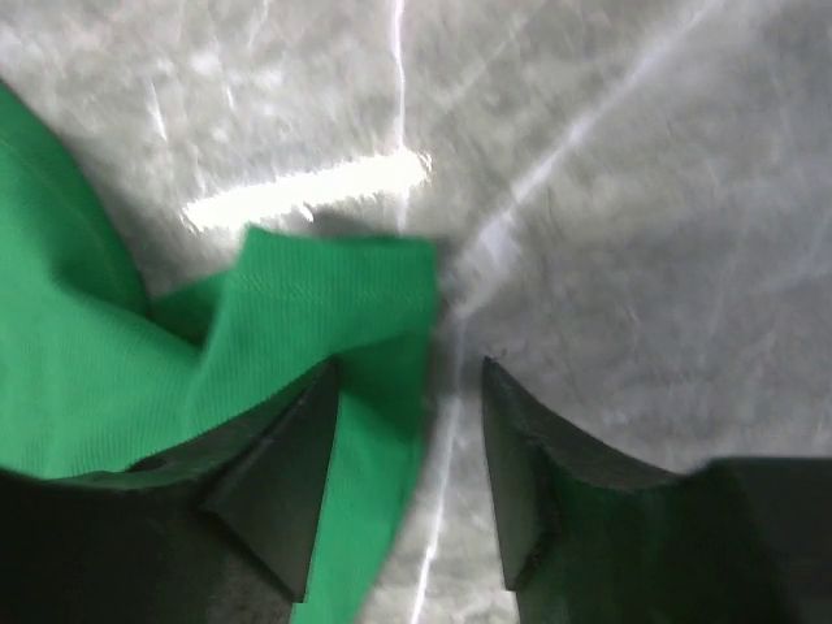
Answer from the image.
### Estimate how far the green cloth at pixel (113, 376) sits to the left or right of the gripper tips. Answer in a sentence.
That's 8.8 cm to the left.

